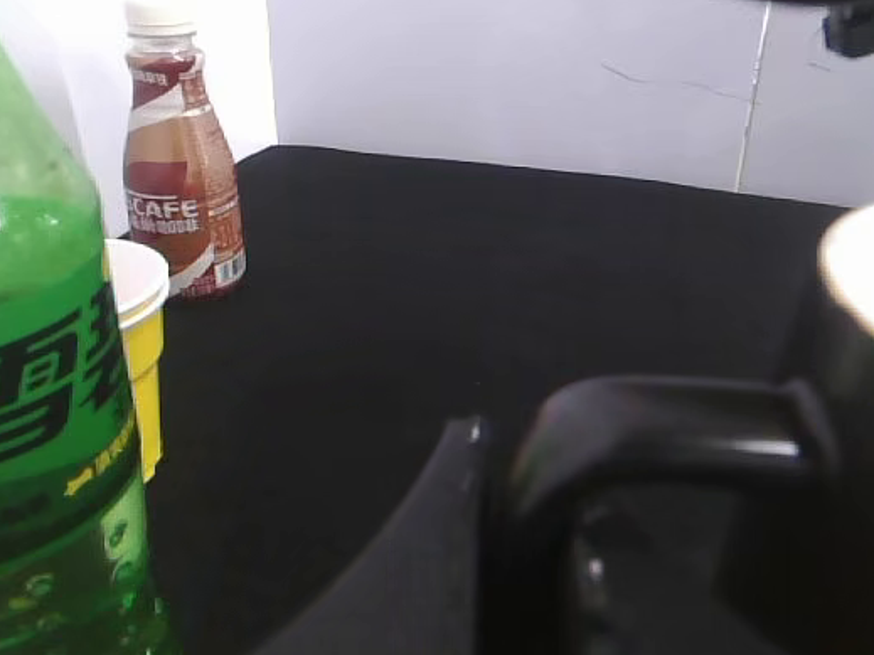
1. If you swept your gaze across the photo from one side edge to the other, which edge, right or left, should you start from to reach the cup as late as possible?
right
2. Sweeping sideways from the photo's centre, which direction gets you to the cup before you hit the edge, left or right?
left
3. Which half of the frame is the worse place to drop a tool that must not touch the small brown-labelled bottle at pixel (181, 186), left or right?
left
